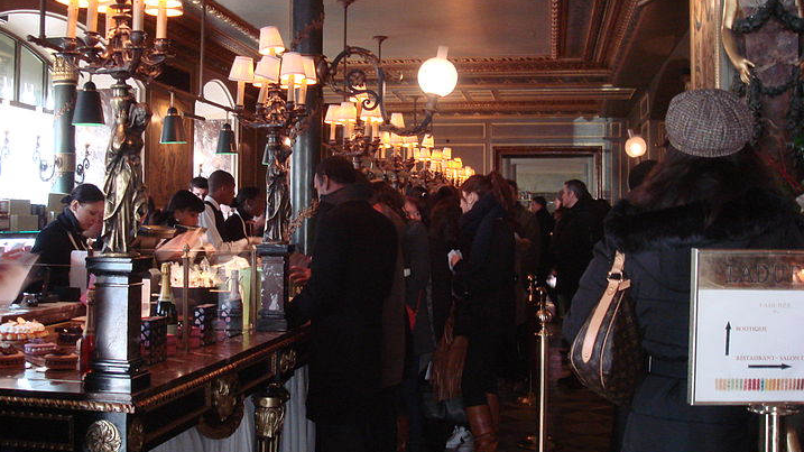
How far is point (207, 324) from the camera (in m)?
3.326
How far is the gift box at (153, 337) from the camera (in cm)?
285.9
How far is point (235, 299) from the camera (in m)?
3.754
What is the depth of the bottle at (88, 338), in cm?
256.6
